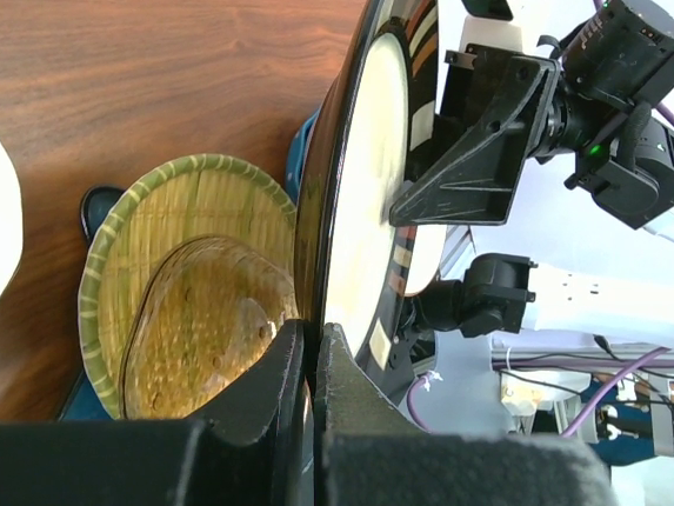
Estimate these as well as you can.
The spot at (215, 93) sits 35.9 centimeters from the camera.
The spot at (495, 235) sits 81.9 centimeters from the camera.
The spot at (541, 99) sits 26.8 centimeters from the camera.
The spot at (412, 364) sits 58.1 centimeters from the camera.
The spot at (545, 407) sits 96.6 centimeters from the camera.
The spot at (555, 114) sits 32.6 centimeters from the camera.
